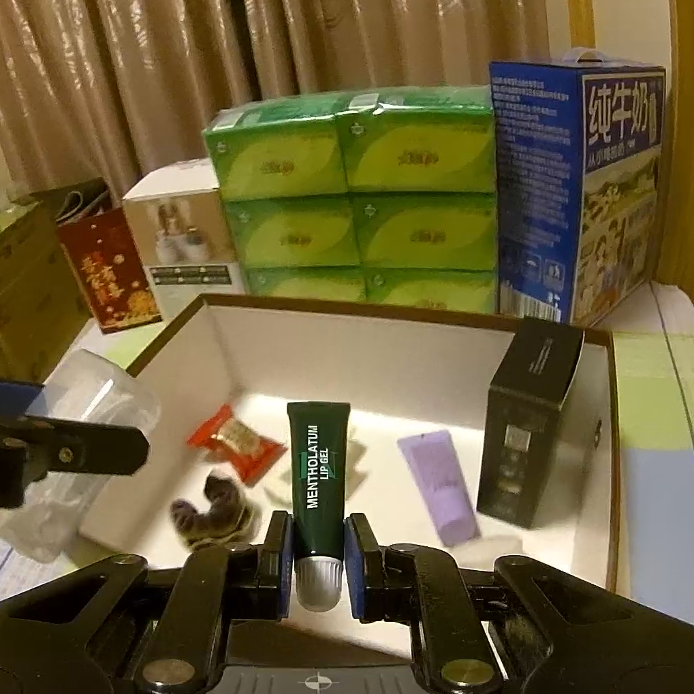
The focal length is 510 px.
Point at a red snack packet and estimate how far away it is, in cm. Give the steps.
Pixel: (238, 443)
Endpoints: (204, 421), (270, 469)
Span in the image = √((270 - 204)² + (469 - 421)²) = 82 px
Physical span ≈ 7.1 cm
Depth = focal length × physical span / span in the image = 510 × 7.1 / 82 = 44.2 cm
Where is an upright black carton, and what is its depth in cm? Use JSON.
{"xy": [527, 423], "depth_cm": 27.2}
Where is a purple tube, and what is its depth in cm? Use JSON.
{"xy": [438, 484], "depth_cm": 35.5}
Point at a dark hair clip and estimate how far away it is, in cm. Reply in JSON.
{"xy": [214, 511], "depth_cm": 36.1}
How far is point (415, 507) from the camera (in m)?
0.370
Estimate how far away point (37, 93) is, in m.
1.295
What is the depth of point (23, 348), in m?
1.091
